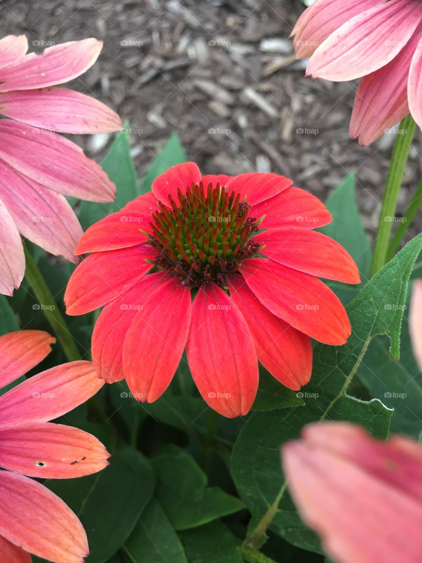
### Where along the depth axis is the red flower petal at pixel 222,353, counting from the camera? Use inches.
7.4 inches.

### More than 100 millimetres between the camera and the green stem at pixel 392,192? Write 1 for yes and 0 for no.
1

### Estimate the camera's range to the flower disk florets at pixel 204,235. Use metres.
0.207 metres.

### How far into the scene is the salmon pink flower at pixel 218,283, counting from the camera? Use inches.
8.1 inches.

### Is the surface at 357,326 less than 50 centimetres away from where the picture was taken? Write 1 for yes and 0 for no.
1

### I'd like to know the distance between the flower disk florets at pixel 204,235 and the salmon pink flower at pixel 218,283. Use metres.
0.013 metres.

